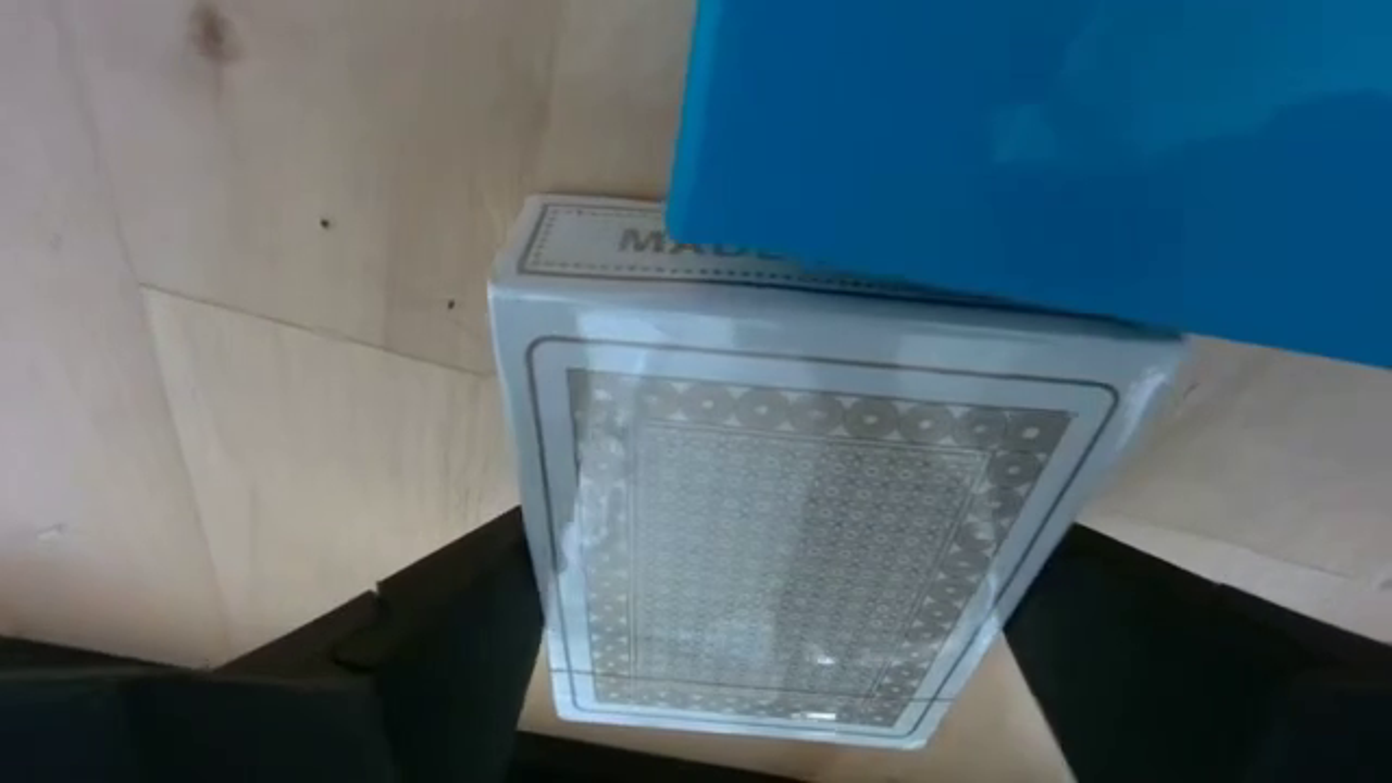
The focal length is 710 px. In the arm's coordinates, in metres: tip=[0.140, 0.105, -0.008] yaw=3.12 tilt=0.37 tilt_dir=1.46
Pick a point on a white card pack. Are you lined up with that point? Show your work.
White card pack: at (805, 523)
Going straight down, the gripper lands at: (766, 521)
Gap right in the picture ≈ 0.003 m
Gap up in the picture ≈ 0.022 m
Picture right, in the arm's axes = (cos(yaw), sin(yaw)) = (cos(3.12), sin(3.12)) = (-1.000, 0.022)
Picture up, in the arm's axes = (-sin(yaw), cos(yaw)) = (-0.022, -1.000)
Move = gap right × picture right + gap up × picture up = 0.003 × (-1.000, 0.022) + 0.022 × (-0.022, -1.000) = (-0.003, -0.022) m
Goal = tip + move = (0.140, 0.105) + (-0.003, -0.022) = (0.137, 0.083) m
Distance to move = √((-0.003)² + (-0.022)²) = 0.022 m
Lined up (within 0.02 m)? 0.022 ≥ 0.02, so no
